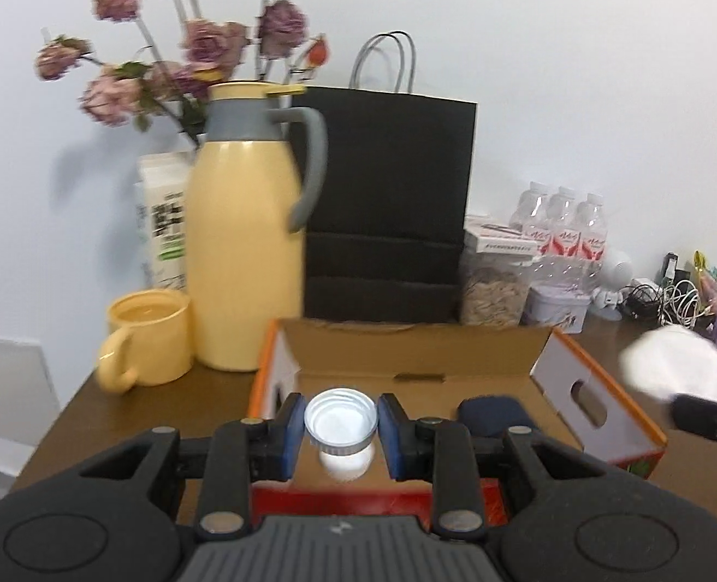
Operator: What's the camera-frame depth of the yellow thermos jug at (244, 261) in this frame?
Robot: 40.3 cm.
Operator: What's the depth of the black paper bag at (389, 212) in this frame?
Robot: 54.9 cm.
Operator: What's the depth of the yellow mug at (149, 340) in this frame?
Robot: 37.7 cm.
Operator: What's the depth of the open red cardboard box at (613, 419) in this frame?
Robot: 31.9 cm.
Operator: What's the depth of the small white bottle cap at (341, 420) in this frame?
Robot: 13.0 cm.
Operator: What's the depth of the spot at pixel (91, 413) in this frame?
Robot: 33.5 cm.
